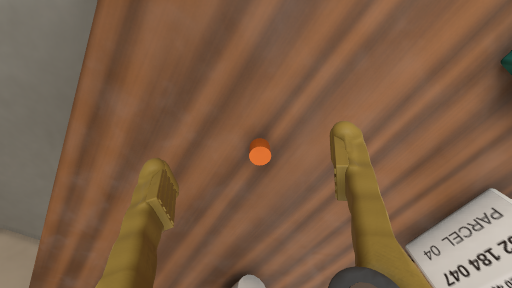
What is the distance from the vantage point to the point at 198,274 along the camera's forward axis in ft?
1.08

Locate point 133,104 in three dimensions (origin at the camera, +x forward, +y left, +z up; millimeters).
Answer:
(200, 117, 38)

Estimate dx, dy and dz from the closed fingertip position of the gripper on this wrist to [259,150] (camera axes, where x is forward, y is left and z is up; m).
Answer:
(0.069, -0.008, 0.003)

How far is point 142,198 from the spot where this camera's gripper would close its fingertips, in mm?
63

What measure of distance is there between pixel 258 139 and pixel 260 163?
25 mm

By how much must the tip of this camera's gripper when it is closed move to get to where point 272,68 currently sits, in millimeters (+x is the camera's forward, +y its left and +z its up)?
(51, -19, 77)

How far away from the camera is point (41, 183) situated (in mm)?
1170

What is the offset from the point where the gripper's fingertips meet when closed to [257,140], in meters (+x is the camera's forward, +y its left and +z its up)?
(0.079, -0.006, 0.013)

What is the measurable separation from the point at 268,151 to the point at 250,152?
0.058 feet

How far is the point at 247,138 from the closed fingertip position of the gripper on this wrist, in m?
0.09

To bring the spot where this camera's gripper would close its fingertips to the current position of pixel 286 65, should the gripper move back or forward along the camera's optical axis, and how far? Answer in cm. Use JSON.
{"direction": "forward", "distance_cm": 4.9}

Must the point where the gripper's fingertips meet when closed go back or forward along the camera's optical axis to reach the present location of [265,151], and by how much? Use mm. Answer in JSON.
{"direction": "forward", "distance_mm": 70}

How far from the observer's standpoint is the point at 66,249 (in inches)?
11.77

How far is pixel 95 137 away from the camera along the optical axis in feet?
0.71

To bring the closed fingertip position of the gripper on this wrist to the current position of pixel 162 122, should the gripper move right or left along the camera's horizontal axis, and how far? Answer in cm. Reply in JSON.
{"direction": "left", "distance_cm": 8.9}

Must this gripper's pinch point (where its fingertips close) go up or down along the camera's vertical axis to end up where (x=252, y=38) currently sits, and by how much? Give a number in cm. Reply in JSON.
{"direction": "up", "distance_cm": 9.7}

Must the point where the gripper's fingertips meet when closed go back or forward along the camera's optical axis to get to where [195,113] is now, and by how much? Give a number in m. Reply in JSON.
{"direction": "forward", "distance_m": 0.070}

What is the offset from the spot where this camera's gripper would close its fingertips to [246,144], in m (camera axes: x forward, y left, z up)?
(0.086, 0.006, 0.009)

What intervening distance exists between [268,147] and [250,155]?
20 millimetres

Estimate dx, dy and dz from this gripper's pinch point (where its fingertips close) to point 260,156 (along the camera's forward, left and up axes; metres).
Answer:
(0.072, -0.009, -0.003)
